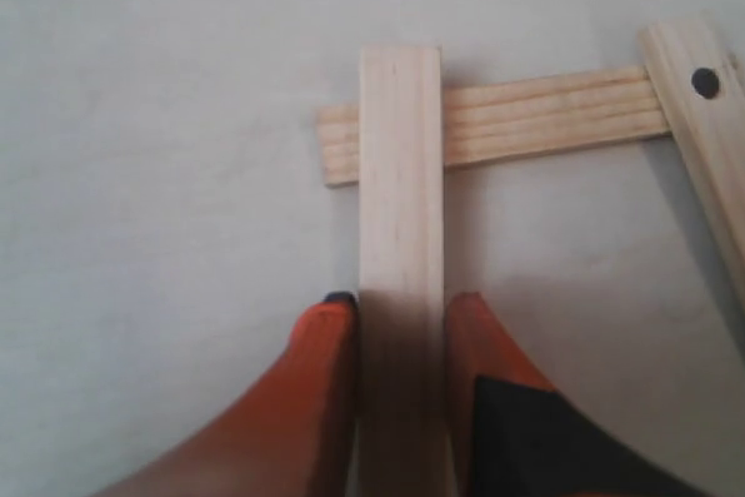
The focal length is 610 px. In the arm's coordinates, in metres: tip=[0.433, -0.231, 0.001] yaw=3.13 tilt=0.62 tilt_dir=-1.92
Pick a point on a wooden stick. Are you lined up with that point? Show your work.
Wooden stick: pixel (400, 189)
Going straight down, the gripper lands at: (392, 335)
Offset right in the picture ≈ -0.001 m
Offset up in the picture ≈ 0.029 m
Picture right, in the arm's axes = (cos(yaw), sin(yaw)) = (cos(3.13), sin(3.13)) = (-1.000, 0.012)
Picture up, in the arm's axes = (-sin(yaw), cos(yaw)) = (-0.012, -1.000)
Move = offset right × picture right + offset up × picture up = -0.001 × (-1.000, 0.012) + 0.029 × (-0.012, -1.000) = (0.001, -0.029) m
New position = tip + move = (0.433, -0.231) + (0.001, -0.029) = (0.434, -0.260) m
Distance to move = √(0.001² + (-0.029)²) = 0.029 m
Lined up (within 0.02 m)? 0.029 ≥ 0.02, so no
